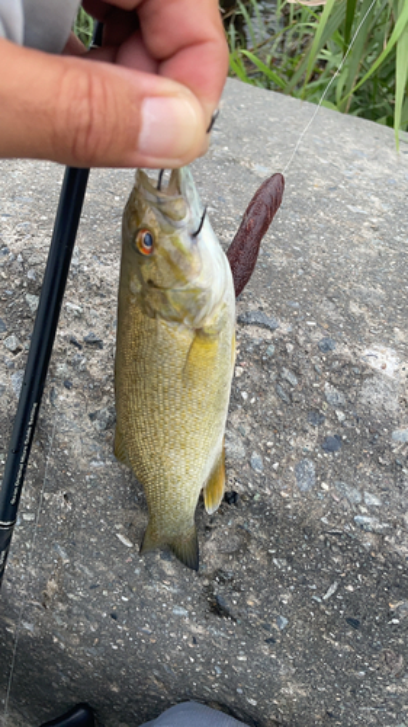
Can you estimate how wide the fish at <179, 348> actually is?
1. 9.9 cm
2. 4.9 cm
2
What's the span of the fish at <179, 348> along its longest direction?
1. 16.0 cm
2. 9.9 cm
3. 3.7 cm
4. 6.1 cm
1
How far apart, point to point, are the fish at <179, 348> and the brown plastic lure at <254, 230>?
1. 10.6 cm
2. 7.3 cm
2
